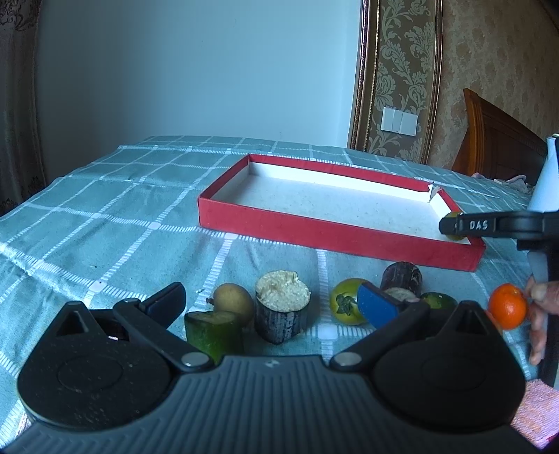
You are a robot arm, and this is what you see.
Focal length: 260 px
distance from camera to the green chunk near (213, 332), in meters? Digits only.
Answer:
0.118
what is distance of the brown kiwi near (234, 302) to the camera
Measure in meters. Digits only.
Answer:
0.151
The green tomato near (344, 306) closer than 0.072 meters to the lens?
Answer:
Nope.
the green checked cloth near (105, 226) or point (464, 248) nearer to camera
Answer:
point (464, 248)
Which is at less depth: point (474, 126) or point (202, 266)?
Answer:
point (202, 266)
